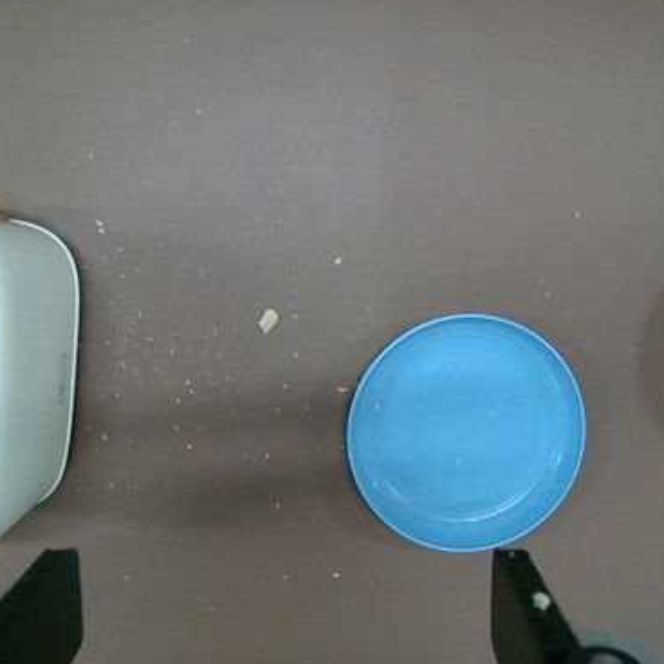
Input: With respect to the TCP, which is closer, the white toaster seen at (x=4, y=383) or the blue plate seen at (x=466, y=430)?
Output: the white toaster
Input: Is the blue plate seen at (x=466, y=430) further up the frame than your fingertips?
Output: yes
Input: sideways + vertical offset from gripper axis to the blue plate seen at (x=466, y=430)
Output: 12.3 cm right and 8.5 cm down
